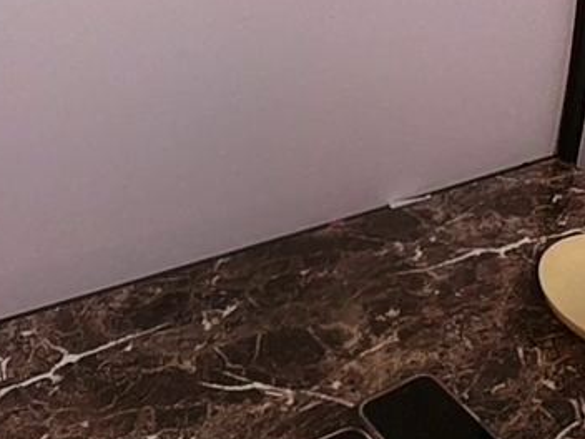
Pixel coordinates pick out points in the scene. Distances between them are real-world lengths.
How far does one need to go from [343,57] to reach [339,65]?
0.010 metres

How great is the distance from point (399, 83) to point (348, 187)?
144 mm

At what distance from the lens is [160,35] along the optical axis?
525 millimetres

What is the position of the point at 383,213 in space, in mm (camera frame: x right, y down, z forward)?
(112, -7, 701)

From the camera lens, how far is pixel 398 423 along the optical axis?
0.408m

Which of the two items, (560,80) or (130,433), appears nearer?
(130,433)

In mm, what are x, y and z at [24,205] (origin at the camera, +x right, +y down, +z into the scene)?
(-269, -14, 529)

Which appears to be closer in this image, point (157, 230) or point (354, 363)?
point (354, 363)

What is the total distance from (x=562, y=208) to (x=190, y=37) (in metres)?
0.514

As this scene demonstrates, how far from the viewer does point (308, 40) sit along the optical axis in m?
0.600

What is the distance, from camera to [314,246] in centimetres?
64.5

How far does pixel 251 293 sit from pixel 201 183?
13.4cm

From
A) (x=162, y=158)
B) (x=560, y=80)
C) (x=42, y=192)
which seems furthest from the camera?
(x=560, y=80)

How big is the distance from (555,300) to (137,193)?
438mm

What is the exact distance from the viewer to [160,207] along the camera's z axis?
1.976 feet

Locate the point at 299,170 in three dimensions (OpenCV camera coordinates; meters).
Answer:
(0.009, -0.057, 0.667)

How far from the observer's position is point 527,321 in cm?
51.1

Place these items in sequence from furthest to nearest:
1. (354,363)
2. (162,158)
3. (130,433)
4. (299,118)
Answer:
(299,118) > (162,158) > (354,363) > (130,433)

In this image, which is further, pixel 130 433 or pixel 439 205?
pixel 439 205

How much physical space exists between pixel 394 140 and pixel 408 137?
0.022 metres

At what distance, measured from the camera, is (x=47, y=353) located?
1.633ft

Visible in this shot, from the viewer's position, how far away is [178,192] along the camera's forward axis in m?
0.606

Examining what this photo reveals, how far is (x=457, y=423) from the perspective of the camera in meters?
0.401
